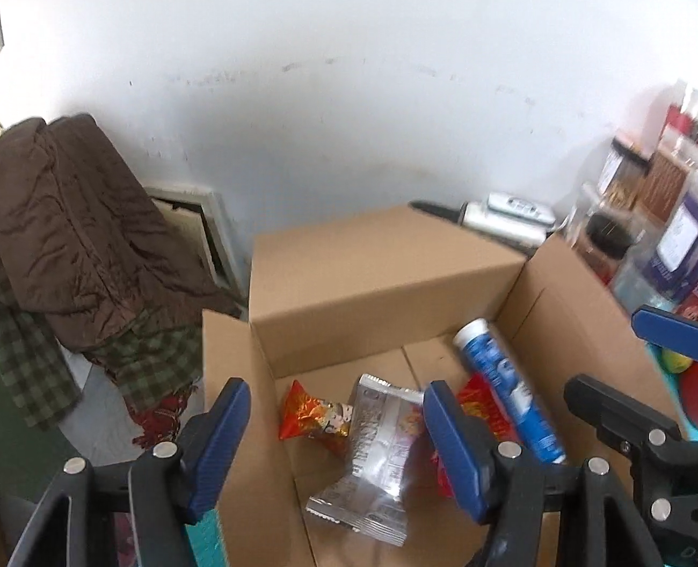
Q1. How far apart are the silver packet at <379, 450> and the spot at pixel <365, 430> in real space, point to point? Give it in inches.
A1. 0.8

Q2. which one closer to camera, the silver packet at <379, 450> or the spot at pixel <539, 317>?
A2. silver packet at <379, 450>

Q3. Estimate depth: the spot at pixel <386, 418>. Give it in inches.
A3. 8.6

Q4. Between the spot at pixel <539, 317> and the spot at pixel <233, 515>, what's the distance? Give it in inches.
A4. 10.5

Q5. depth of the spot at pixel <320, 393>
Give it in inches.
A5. 10.4

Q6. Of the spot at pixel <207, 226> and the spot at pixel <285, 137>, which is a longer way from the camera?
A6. spot at pixel <207, 226>

